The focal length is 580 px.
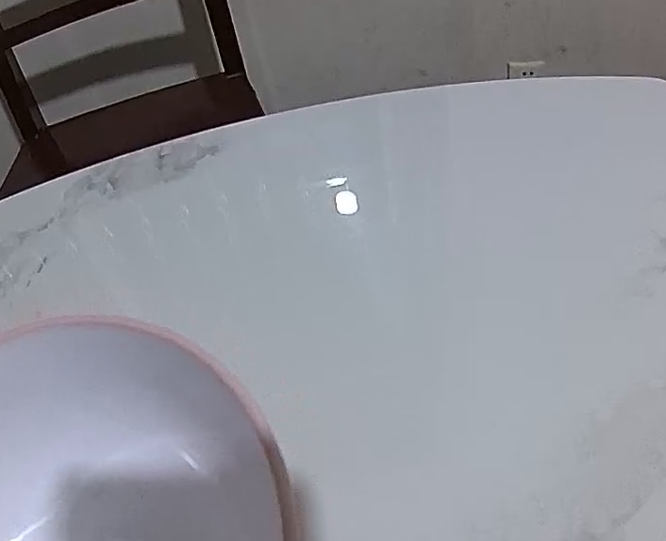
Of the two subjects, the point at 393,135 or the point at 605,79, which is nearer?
the point at 393,135

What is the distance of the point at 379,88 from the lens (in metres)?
1.034

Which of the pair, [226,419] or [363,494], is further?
[363,494]

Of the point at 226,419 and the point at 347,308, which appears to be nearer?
the point at 226,419

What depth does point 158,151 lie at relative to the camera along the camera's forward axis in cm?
38.4

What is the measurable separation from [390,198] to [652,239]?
14.2 centimetres

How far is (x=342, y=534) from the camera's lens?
18.4 cm

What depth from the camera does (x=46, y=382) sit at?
15.7cm

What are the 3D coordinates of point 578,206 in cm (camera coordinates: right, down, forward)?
(13.2, -4.1, 29.6)

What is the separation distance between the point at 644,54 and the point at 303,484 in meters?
1.268

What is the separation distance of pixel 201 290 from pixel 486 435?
0.492ft

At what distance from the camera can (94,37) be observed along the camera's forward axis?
840mm

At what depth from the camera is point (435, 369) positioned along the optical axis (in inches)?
9.06

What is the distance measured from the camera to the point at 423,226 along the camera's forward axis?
293 mm

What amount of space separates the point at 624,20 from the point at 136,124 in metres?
0.965

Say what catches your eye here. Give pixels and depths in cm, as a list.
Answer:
- pink bowl (39, 535): 15.9 cm
- dark wooden chair (105, 8): 71.0 cm

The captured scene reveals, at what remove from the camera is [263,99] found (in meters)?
0.994

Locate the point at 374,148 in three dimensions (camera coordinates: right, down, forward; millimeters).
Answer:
(26, -75, 349)
